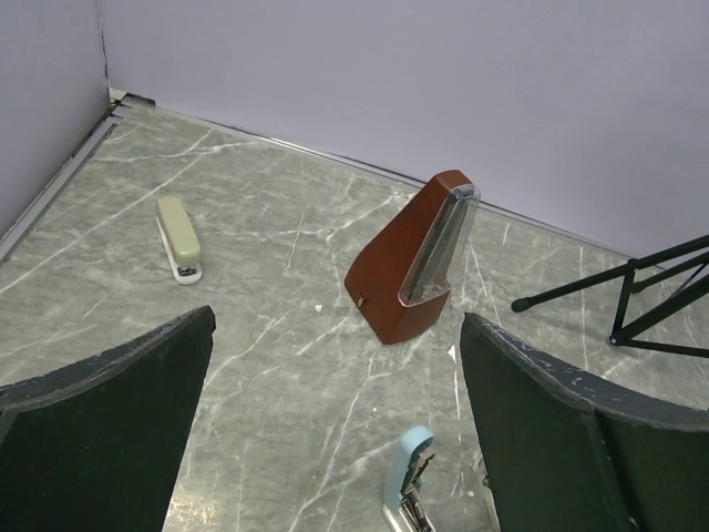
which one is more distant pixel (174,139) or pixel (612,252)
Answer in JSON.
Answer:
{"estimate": "pixel (612,252)"}
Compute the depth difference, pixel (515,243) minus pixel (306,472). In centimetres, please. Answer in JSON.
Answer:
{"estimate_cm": 31}
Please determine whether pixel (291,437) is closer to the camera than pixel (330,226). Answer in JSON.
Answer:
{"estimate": true}
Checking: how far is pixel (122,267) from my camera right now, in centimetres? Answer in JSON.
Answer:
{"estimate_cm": 47}
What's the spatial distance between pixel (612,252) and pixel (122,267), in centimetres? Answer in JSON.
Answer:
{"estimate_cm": 81}
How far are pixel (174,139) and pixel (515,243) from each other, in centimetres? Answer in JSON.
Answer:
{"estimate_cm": 56}
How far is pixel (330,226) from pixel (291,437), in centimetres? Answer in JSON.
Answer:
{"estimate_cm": 29}
